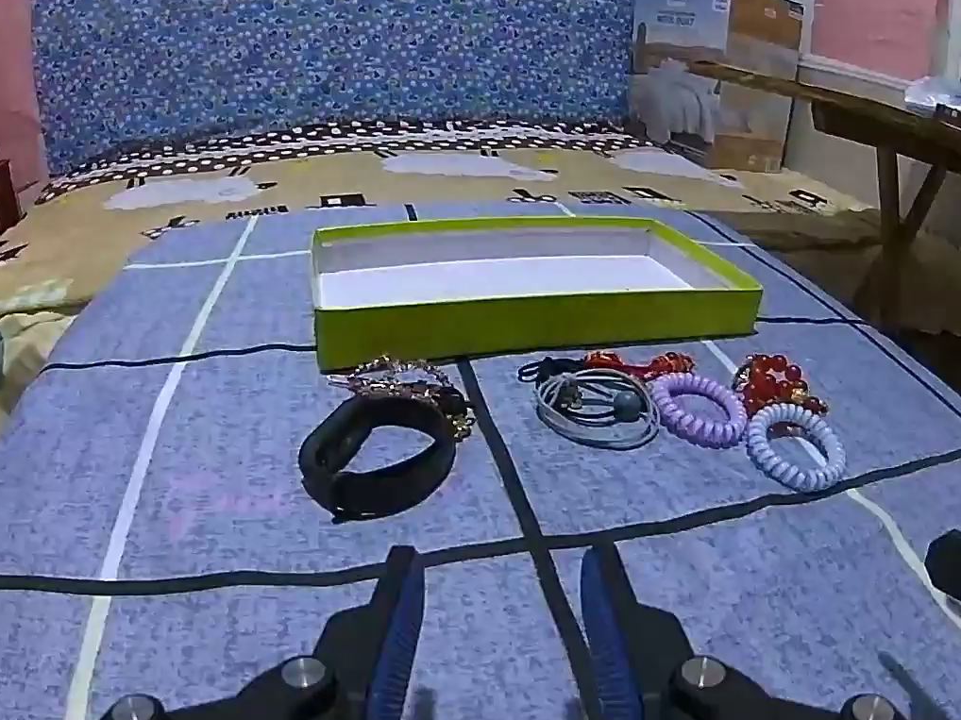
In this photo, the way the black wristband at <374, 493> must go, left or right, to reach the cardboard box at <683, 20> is right.
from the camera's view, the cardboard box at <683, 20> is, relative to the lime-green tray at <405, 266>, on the right.
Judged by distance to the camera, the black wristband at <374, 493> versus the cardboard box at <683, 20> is closer.
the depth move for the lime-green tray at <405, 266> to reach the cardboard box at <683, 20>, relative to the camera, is farther
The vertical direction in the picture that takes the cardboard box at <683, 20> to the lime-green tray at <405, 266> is down.
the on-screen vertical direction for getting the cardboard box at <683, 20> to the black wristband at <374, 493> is down
